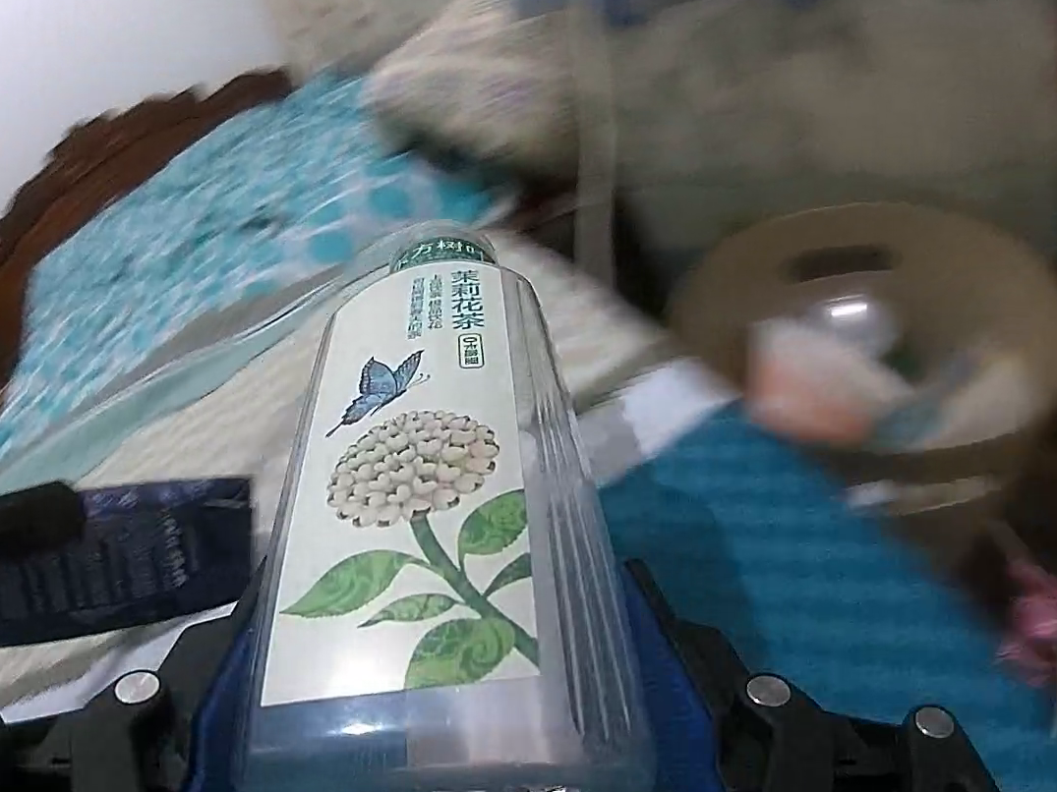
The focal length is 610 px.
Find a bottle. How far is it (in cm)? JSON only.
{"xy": [443, 684], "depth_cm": 6.9}
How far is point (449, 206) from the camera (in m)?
0.68
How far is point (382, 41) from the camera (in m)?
1.66
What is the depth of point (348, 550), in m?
0.09
